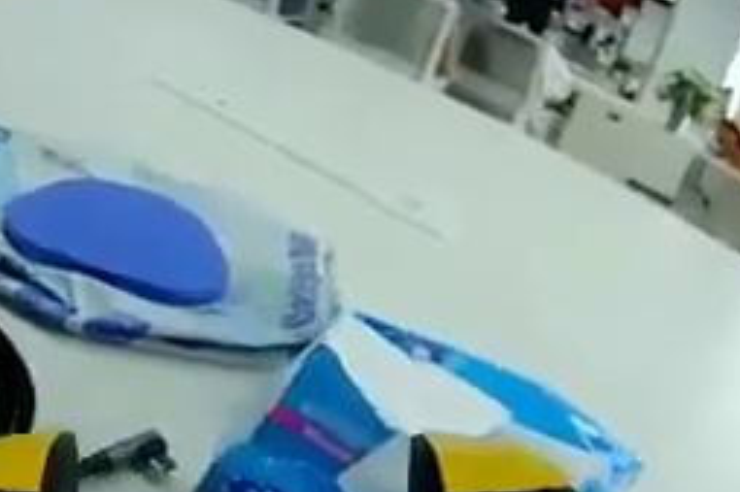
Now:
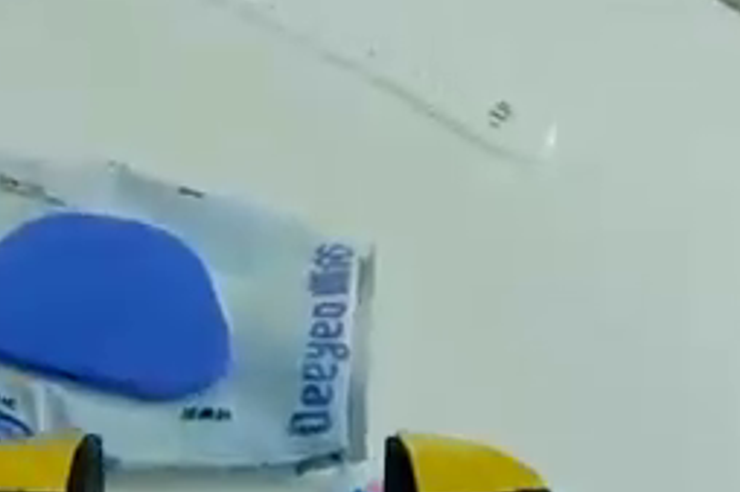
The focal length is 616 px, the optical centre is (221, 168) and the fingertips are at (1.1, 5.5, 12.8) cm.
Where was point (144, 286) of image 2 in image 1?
[161, 232]
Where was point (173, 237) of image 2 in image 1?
[184, 208]
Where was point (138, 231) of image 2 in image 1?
[156, 199]
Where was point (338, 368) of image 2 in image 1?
[317, 288]
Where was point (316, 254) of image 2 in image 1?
[291, 237]
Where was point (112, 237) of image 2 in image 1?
[135, 199]
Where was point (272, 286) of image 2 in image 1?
[259, 250]
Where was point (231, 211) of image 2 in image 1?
[229, 201]
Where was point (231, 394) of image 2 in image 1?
[232, 305]
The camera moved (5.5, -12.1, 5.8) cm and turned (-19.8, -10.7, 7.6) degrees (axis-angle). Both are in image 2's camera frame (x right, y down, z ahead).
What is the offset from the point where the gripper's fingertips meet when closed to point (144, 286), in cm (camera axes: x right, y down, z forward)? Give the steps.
Match in image 1: (161, 232)
Lens distortion: small
With the camera's turn undone = (161, 232) rotated by (19.8, 10.7, -7.6) degrees = (272, 16)
Parallax in y = 16 − 286 = -270 px
Pixels from centre = 16 − 168 = -152 px
Depth = (focal length × move down − pixels from centre × move ahead) / parallax = (616 × (-12.1) − (-152) × 5.8) / (-270) = (-7453.6 − (-881.6)) / (-270) = -6572 / (-270) = 24.3 cm
Right of the camera ≈ -3.1 cm
Down from the camera ≈ 4.8 cm
From the fingertips = (right, down, depth) − fingertips = (-3.1, 4.8, 24.3) − (1.1, 5.5, 12.8) = (-4.2, -0.7, 11.5) cm
If I closed now, would that point be between the fingertips? no
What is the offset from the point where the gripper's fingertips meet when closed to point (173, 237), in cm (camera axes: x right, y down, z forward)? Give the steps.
Match in image 1: (184, 208)
Lens distortion: small
With the camera's turn undone = (184, 208) rotated by (19.8, 10.7, -7.6) degrees = (292, -13)
Parallax in y = -13 − 237 = -250 px
Pixels from centre = -13 − 168 = -181 px
Depth = (focal length × move down − pixels from centre × move ahead) / parallax = (616 × (-12.1) − (-181) × 5.8) / (-250) = (-7453.6 − (-1049.8)) / (-250) = -6403.8 / (-250) = 25.6 cm
Right of the camera = (x − centre x) × depth / focal length = (173 − 221) × 25.6 / 616 = -2.0 cm
Down from the camera = (y − centre y) × depth / focal length = (237 − 168) × 25.6 / 616 = 2.9 cm
From the fingertips = (right, down, depth) − fingertips = (-2.0, 2.9, 25.6) − (1.1, 5.5, 12.8) = (-3.1, -2.6, 12.8) cm
If I closed now, would that point be between the fingertips? no
